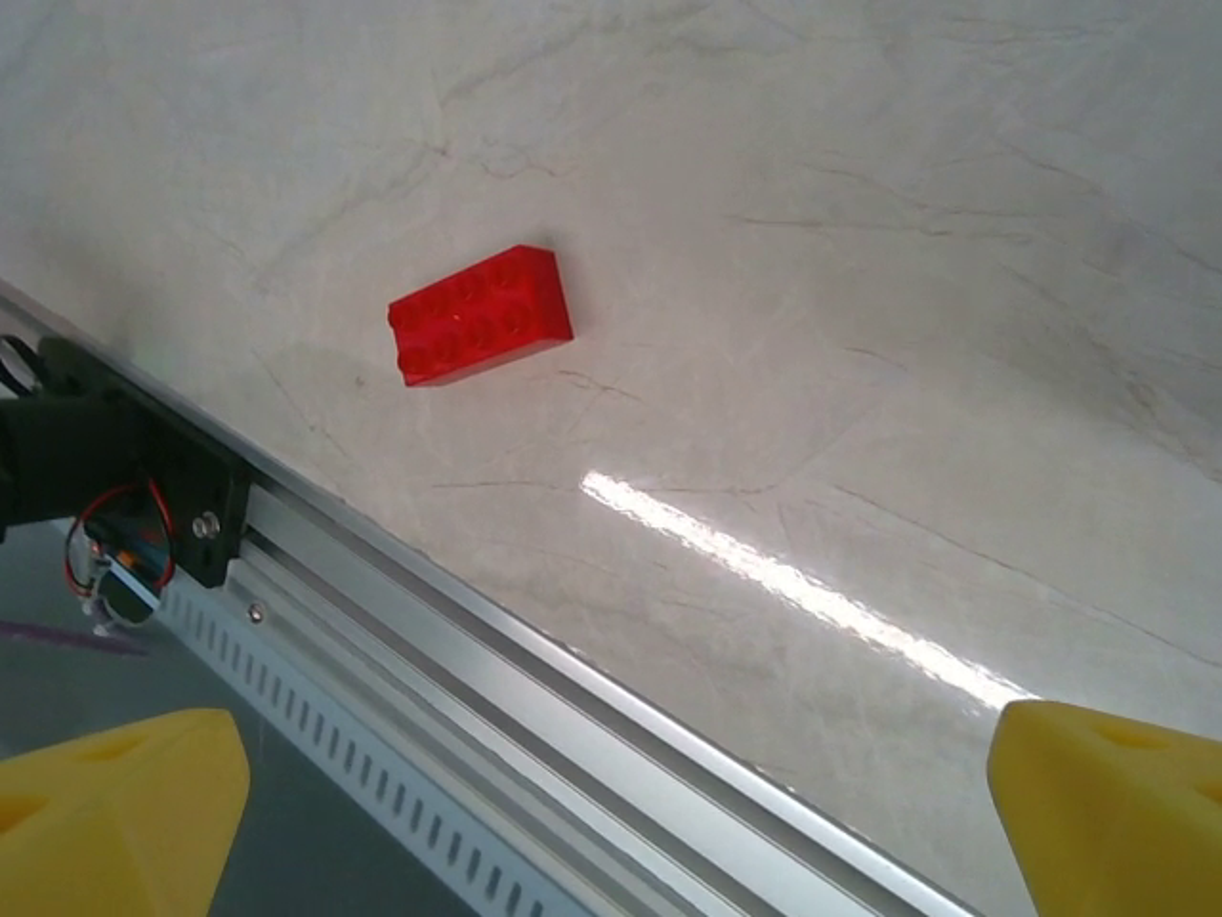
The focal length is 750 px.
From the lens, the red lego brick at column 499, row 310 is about 24.6 cm away.
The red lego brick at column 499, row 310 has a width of 3.3 cm.
